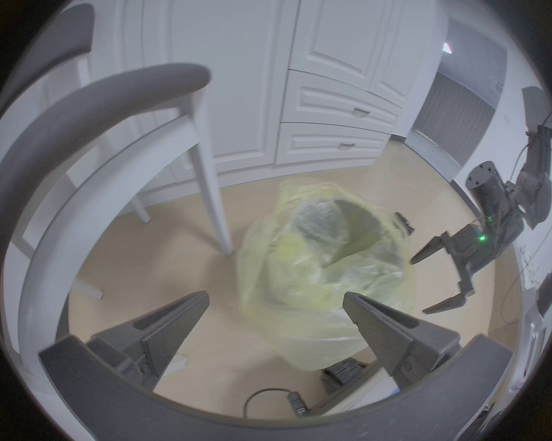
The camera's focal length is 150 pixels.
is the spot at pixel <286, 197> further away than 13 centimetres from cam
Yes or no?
Yes.
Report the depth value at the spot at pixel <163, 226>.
About 46.6 centimetres.
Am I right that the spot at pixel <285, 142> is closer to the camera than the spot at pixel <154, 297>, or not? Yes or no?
No.
